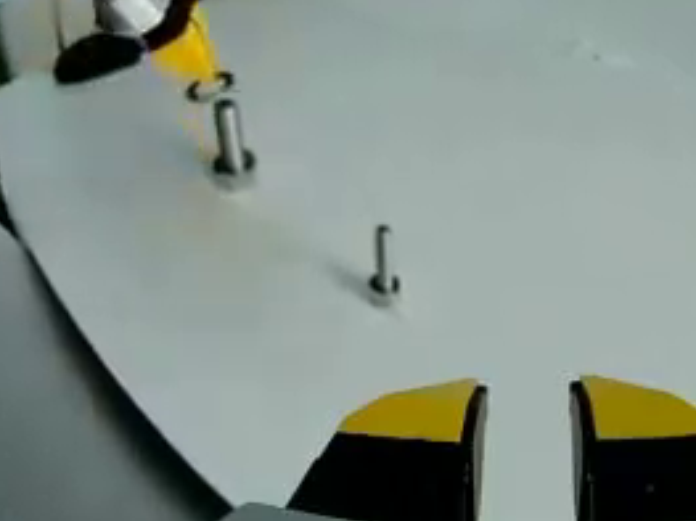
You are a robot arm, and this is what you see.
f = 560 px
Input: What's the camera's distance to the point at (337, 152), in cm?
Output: 46.3 cm.
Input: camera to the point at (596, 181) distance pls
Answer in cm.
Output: 42.6 cm.
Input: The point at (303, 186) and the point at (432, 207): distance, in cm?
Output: 10.2 cm.
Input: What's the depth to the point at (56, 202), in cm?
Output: 42.6 cm.
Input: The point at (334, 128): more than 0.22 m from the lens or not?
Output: Yes.
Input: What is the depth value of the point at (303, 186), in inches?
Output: 17.0 in.
